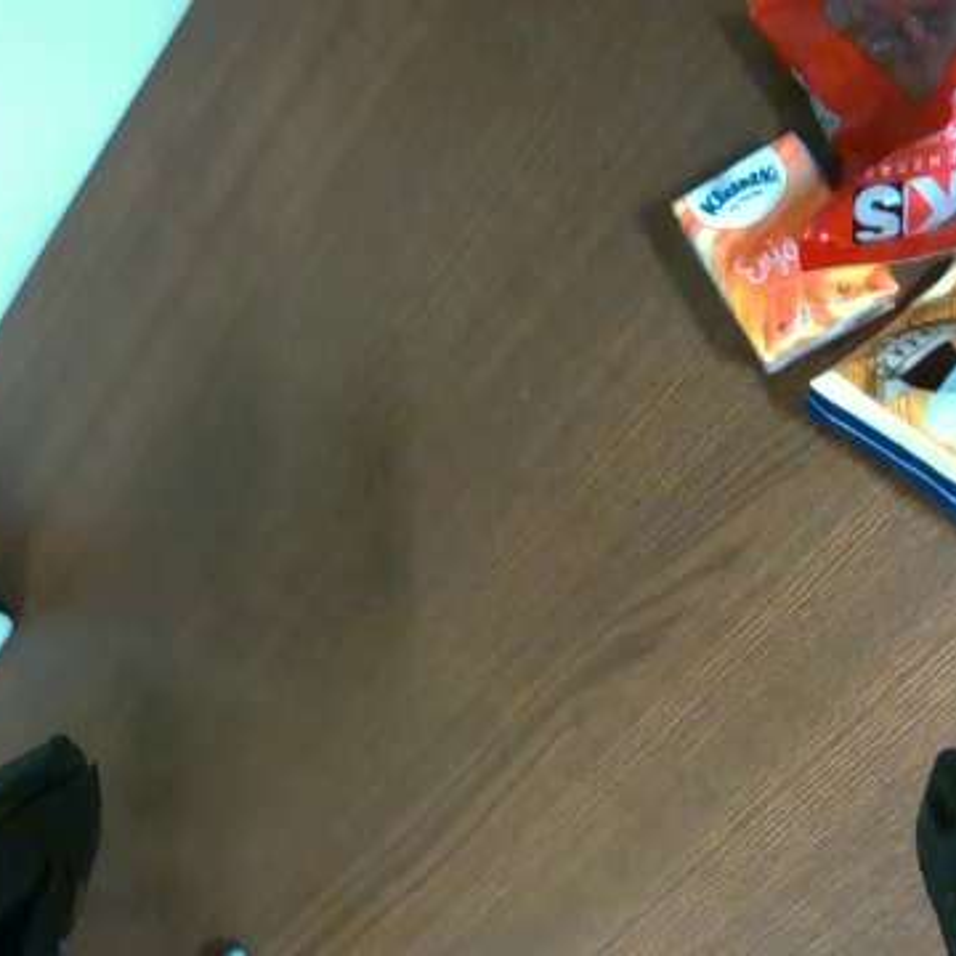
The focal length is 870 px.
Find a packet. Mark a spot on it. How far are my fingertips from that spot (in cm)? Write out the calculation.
Where the fingertips would meet: at (503, 792), depth ~ 9.5 cm
Packet: at (744, 213), depth ~ 32.1 cm
Forward = object depth - fingertip depth = 32.1 - 9.5 = 22.6 cm
Right of the fingertips ~ 9.0 cm
Down from the fingertips ~ -13.3 cm
Total distance = sqrt(forward**2 + right**2 + down**2) = sqrt(22.6**2 + 9.0**2 + (-13.3)**2) = 27.7 cm
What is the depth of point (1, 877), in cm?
7.8
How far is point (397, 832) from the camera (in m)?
0.402
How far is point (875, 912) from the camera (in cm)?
31.9
